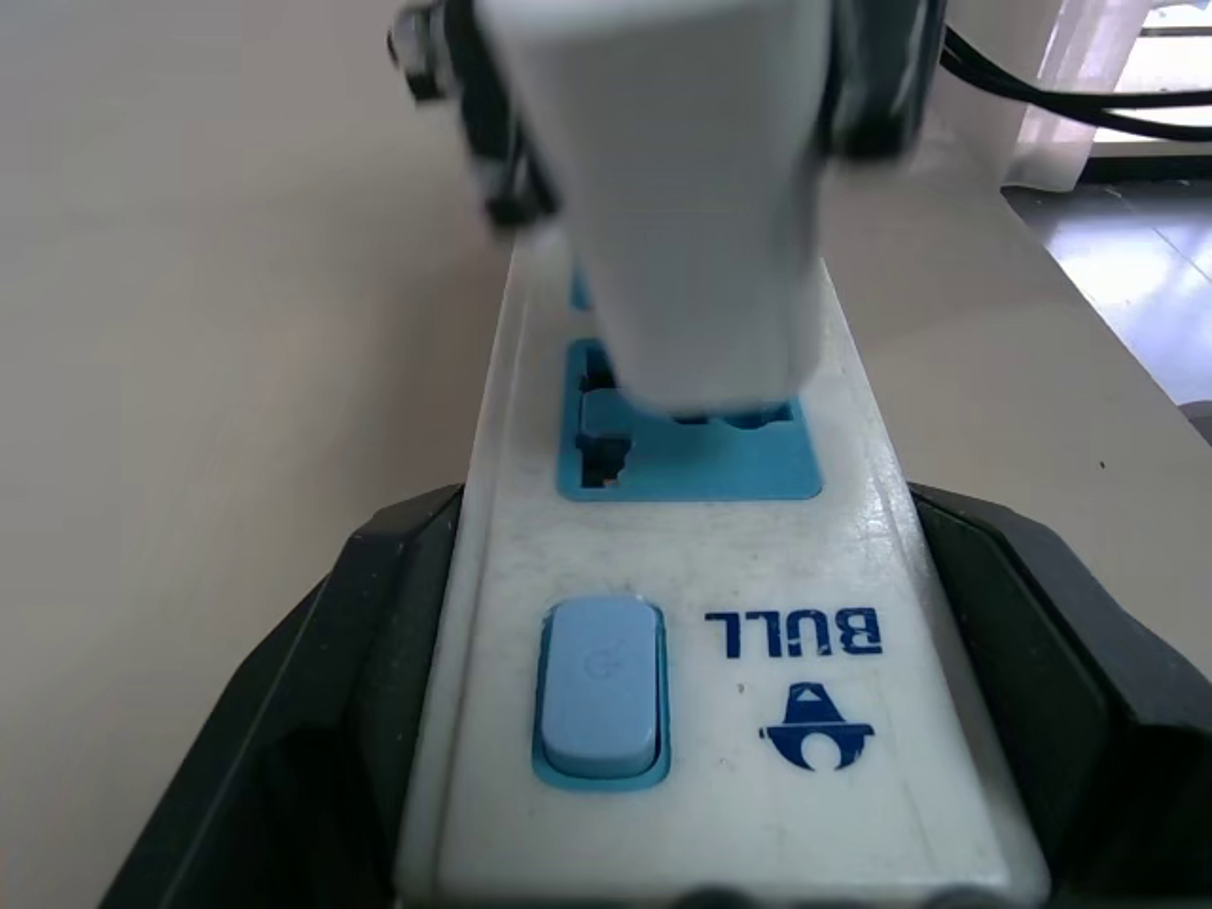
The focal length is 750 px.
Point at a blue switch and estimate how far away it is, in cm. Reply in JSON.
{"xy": [599, 724], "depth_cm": 6.9}
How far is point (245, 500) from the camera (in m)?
0.129
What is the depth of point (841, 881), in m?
0.063
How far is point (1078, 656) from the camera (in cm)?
6.3
